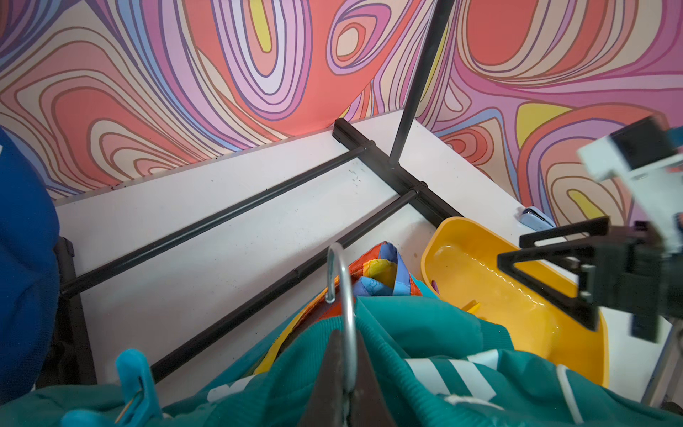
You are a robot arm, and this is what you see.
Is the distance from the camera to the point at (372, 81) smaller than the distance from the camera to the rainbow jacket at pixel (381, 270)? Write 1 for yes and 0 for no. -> 0
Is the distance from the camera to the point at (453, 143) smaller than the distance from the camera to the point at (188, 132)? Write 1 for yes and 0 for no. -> 0
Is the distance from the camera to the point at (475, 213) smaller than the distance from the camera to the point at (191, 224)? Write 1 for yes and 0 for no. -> 0
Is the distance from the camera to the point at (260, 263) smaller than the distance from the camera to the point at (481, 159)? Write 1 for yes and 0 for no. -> 1
